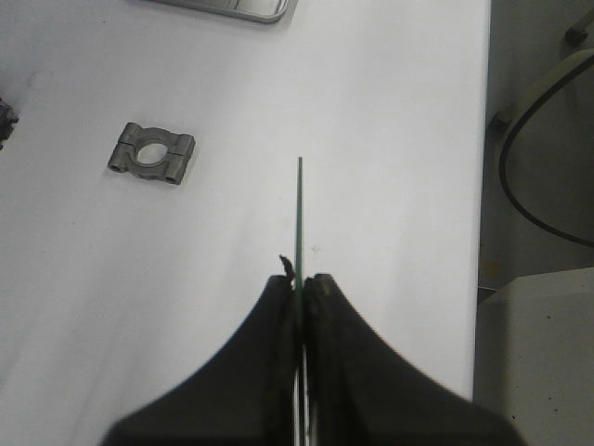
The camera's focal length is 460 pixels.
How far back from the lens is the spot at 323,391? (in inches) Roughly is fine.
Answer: Approx. 3 in.
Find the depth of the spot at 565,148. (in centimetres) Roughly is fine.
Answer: Approx. 133 cm.
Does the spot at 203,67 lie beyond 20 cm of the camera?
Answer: Yes.
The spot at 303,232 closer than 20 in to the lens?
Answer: Yes.
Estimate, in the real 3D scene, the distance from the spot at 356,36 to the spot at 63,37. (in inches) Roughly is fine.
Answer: Approx. 10 in.
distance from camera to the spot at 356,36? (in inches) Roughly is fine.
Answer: Approx. 16 in.
